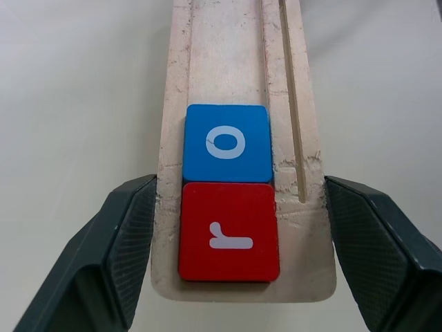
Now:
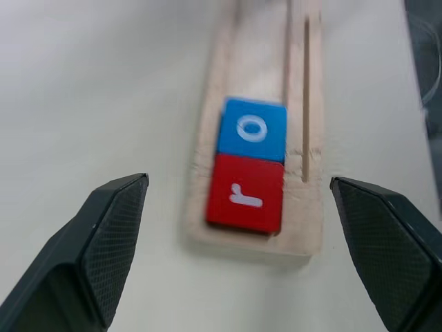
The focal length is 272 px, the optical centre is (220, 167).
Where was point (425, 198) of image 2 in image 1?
out of view
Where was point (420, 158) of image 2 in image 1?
out of view
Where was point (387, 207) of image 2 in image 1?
on the gripper
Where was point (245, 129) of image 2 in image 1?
moved
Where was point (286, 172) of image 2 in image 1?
moved
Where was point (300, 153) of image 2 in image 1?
moved
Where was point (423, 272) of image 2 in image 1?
on the gripper
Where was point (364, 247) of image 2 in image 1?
on the gripper
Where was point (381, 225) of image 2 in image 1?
on the gripper
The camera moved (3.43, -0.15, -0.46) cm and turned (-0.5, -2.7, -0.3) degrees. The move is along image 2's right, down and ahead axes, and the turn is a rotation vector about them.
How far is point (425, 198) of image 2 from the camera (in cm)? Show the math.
In image 1: out of view, so can't triangulate
Depth ≈ 14.6 cm
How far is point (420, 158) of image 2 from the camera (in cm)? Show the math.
In image 1: out of view, so can't triangulate
Depth ≈ 15.5 cm
